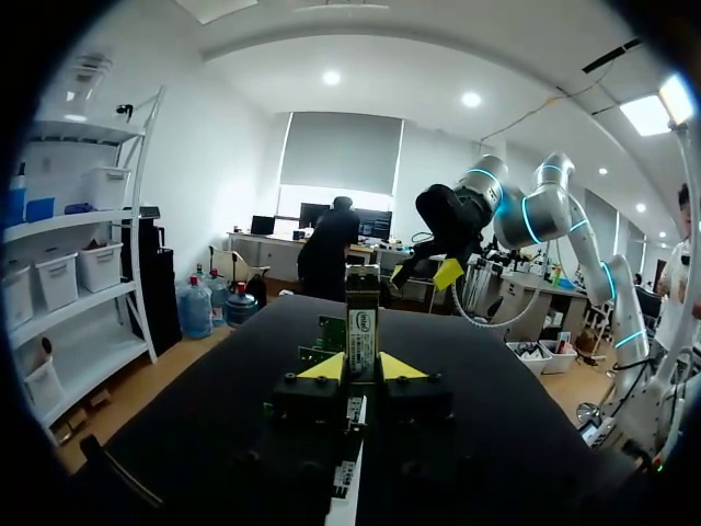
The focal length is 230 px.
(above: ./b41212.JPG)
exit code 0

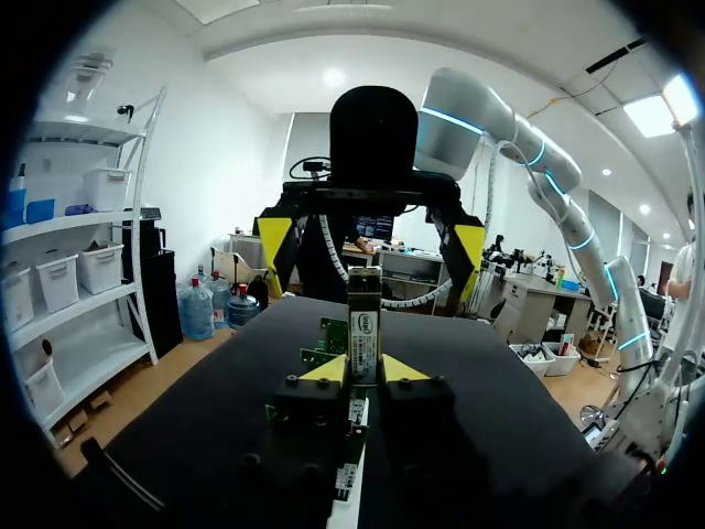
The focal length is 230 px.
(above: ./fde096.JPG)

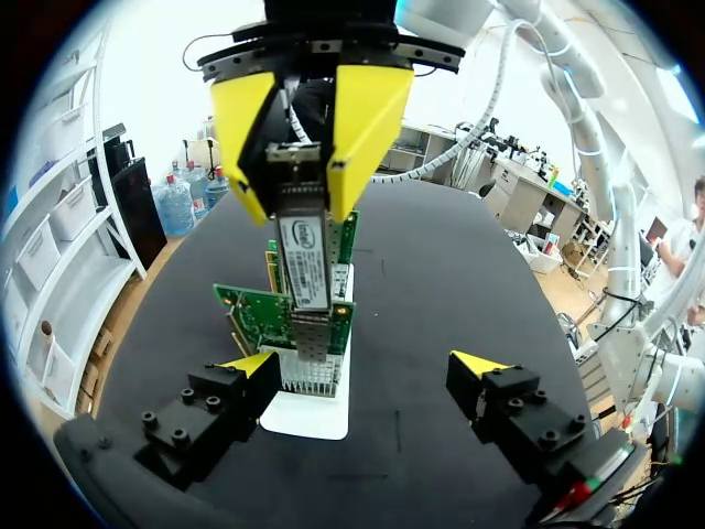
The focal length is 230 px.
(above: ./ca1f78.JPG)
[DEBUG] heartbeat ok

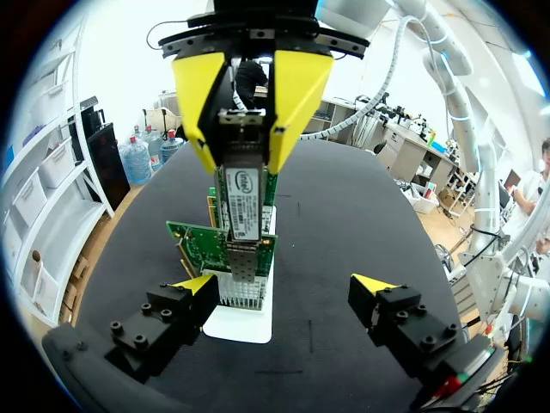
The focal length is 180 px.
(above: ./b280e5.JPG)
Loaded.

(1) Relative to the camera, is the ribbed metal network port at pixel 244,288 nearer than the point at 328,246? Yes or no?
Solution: yes
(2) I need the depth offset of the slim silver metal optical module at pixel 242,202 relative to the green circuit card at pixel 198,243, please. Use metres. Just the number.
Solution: -0.03
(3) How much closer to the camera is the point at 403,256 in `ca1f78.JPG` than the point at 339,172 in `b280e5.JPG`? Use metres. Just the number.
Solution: 0.10
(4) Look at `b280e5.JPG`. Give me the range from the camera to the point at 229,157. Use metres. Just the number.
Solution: 0.06
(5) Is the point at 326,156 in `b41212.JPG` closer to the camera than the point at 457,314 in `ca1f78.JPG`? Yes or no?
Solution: no
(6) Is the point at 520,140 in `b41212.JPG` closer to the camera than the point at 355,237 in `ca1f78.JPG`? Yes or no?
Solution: no
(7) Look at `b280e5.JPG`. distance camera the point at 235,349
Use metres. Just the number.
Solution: 0.15
